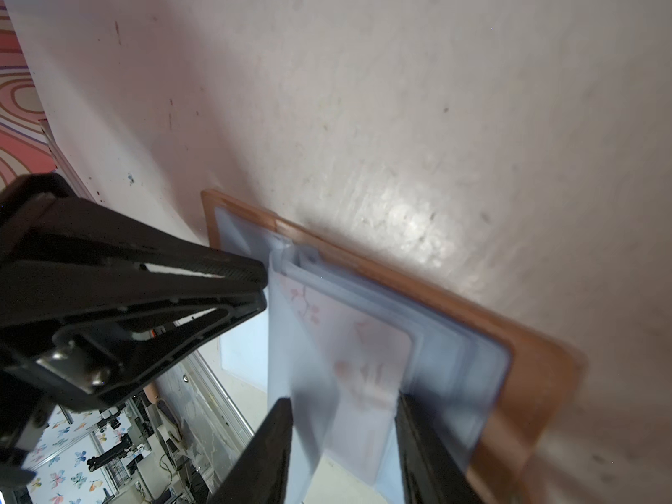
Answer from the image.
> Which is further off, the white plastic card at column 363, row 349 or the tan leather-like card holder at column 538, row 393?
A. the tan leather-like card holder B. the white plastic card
B
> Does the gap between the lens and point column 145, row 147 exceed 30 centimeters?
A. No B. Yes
A
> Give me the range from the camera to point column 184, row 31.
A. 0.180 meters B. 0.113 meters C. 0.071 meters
B
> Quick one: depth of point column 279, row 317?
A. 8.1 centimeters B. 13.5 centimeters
B
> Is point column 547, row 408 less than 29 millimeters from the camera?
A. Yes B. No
B
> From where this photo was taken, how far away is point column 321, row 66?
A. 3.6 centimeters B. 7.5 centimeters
B
